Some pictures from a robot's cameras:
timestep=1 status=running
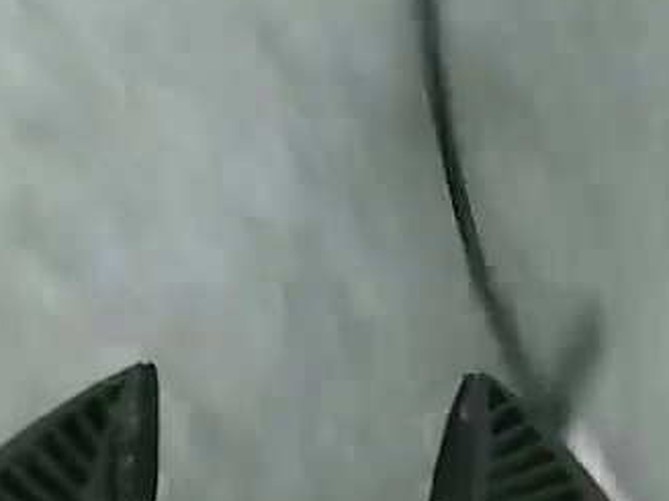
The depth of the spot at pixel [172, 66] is 20 cm.
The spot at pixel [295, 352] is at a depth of 22 cm.
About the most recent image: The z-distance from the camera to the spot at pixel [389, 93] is 22 cm.
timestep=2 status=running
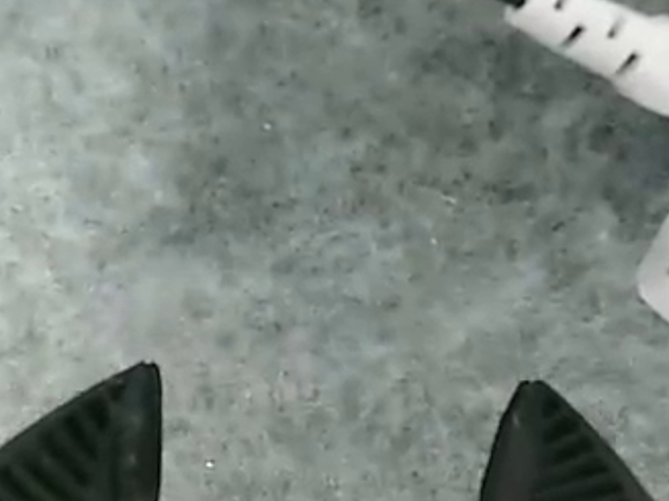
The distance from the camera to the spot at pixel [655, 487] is 16 cm.
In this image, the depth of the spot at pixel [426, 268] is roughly 14 cm.
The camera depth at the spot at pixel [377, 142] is 14 cm.
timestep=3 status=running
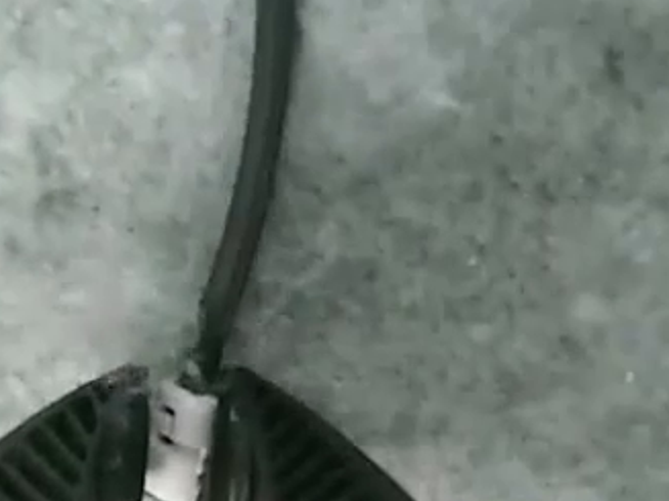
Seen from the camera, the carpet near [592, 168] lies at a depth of 11 cm.
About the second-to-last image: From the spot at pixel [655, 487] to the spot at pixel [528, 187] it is 6 cm.
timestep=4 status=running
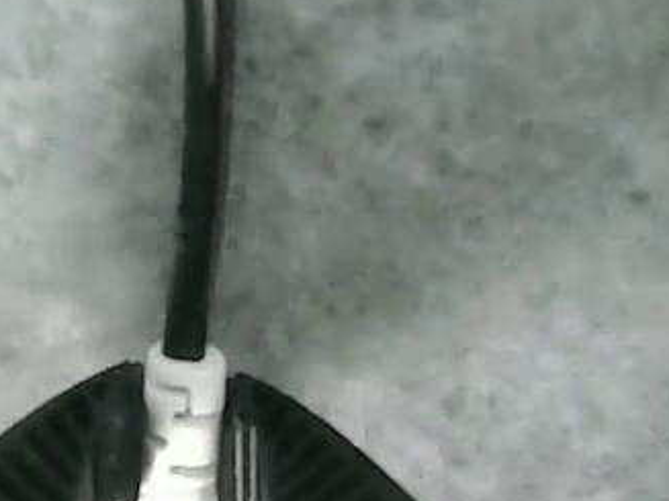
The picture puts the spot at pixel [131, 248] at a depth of 12 cm.
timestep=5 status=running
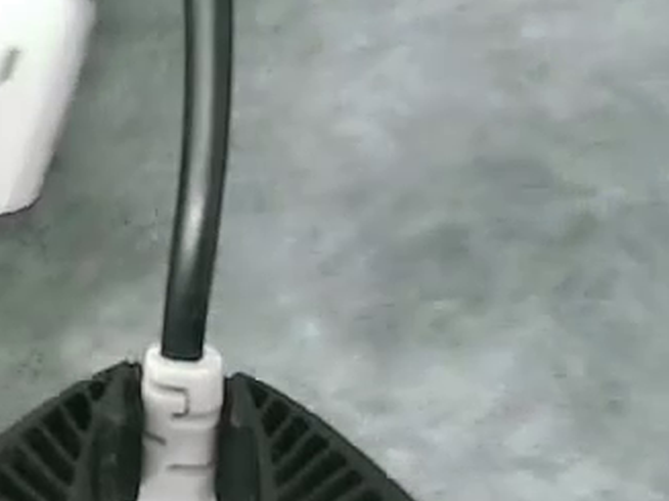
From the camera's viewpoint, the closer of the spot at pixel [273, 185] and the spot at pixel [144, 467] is the spot at pixel [144, 467].
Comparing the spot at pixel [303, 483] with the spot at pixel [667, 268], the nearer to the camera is the spot at pixel [303, 483].
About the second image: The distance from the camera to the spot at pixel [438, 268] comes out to 14 cm.
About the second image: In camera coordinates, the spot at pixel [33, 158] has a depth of 13 cm.
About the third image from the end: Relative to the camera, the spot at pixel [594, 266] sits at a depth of 11 cm.
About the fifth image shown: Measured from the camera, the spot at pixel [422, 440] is 21 cm away.
